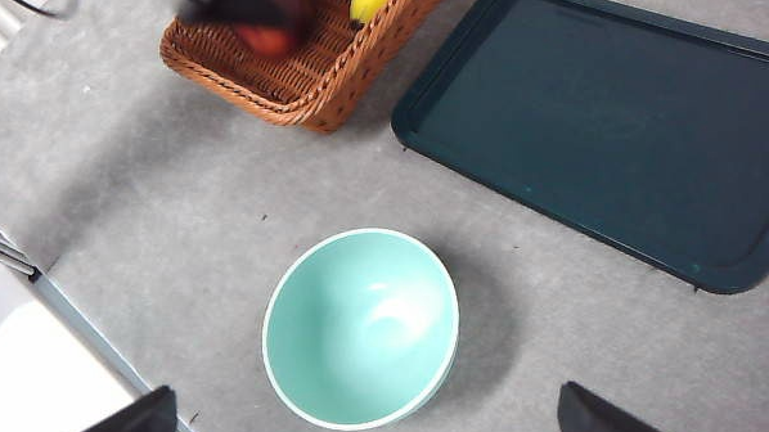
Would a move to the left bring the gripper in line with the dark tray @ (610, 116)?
no
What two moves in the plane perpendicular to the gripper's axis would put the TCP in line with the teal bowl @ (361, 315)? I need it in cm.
It's 0.4 centimetres left and 10.3 centimetres down.
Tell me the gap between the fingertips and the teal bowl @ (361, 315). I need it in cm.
26.8 centimetres, roughly.
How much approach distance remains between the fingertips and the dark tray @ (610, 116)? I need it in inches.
11.3 inches.
